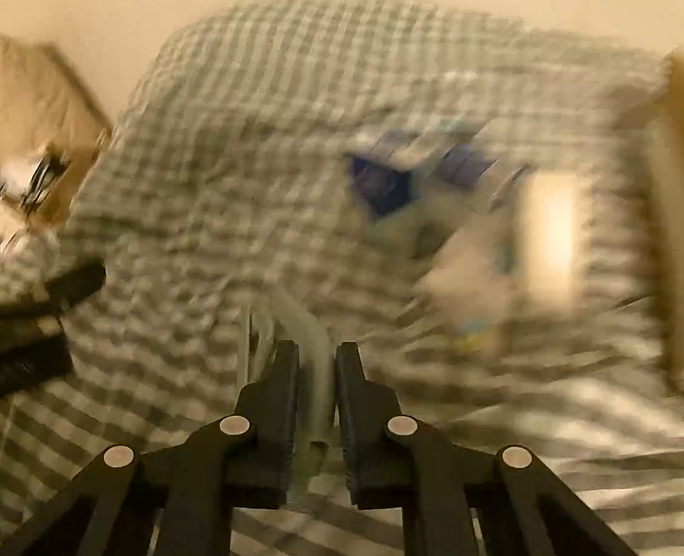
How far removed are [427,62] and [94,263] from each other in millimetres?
334

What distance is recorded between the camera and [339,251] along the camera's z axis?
0.835 feet

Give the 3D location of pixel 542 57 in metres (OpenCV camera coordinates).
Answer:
(0.203, -0.213, 0.290)

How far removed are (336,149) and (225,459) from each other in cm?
28.4

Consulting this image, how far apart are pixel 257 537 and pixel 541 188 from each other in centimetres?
20.9

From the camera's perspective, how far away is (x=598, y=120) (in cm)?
25.4

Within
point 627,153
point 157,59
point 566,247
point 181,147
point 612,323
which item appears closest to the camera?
point 566,247

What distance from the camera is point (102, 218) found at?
0.910 feet

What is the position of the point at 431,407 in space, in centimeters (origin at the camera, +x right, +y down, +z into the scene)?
(3.9, 5.7, 15.6)

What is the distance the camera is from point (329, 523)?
0.135m

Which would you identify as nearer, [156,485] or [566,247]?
[156,485]

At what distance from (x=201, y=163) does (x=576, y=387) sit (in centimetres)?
33.7

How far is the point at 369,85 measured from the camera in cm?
33.3

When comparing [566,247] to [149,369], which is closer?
[566,247]

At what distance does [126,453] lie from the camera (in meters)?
0.063

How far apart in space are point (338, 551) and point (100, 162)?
0.370 m

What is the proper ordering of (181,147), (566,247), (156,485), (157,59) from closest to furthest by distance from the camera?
(156,485) < (566,247) < (181,147) < (157,59)

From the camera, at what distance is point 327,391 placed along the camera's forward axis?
0.373 ft

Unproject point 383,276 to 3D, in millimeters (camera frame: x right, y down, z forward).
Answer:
(26, -1, 237)

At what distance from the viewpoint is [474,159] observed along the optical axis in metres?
0.221

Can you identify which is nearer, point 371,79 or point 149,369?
point 149,369

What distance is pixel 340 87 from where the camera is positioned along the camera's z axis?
1.093ft

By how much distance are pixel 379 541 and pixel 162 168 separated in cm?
34.6
